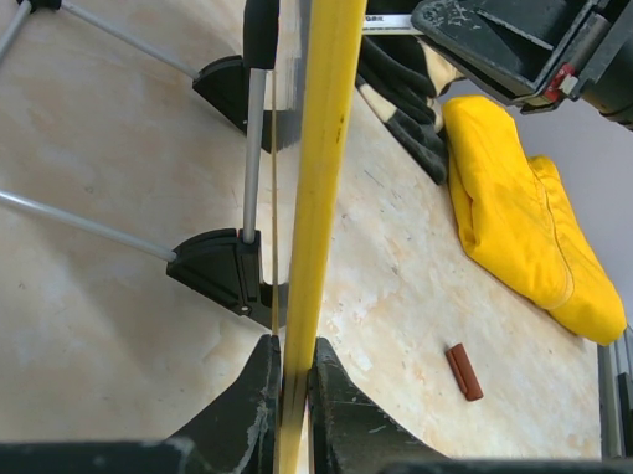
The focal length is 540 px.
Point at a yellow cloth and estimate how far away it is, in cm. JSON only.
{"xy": [521, 237], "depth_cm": 55.1}
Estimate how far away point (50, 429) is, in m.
0.18
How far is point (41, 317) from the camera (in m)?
0.20
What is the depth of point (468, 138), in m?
0.59
